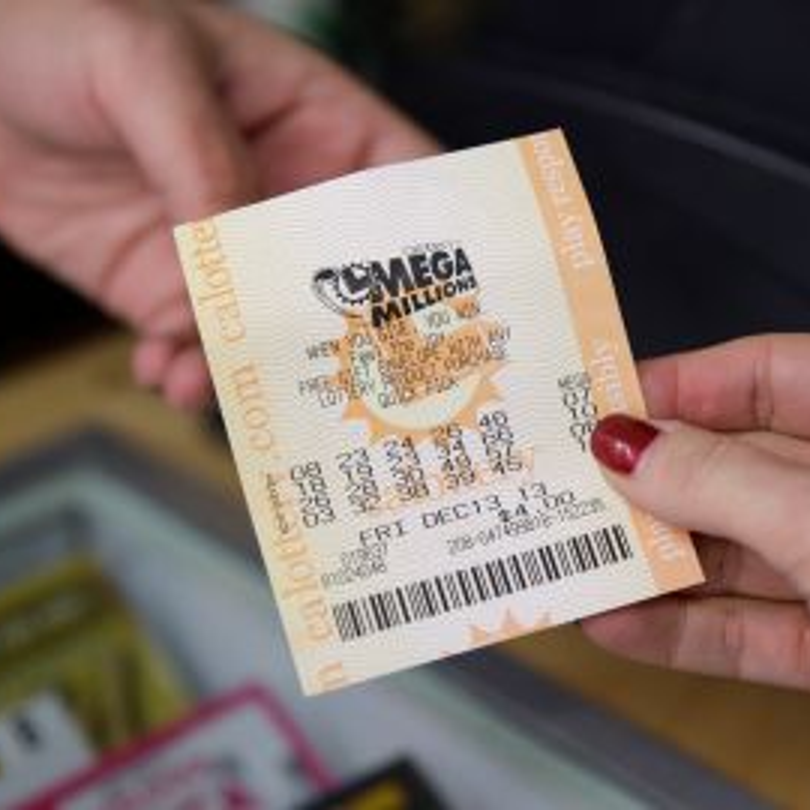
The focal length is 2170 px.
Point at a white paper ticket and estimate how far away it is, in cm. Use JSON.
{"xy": [424, 409], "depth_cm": 44.9}
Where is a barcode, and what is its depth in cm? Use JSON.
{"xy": [481, 583], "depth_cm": 44.8}
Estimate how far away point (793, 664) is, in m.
0.482
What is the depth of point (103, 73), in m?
0.537
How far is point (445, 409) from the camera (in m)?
0.449
